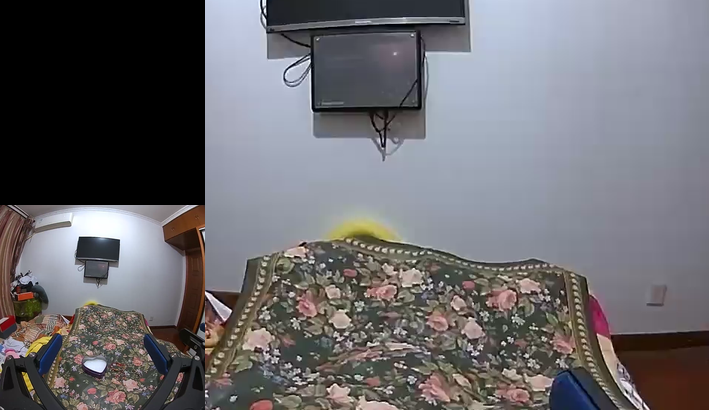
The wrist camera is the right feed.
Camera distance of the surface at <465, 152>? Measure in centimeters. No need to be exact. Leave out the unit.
169
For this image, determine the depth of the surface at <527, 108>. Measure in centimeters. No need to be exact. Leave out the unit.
167
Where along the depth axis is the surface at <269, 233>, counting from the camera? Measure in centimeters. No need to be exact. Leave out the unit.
169
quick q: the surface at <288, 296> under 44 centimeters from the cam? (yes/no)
no
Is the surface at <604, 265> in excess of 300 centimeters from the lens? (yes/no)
no
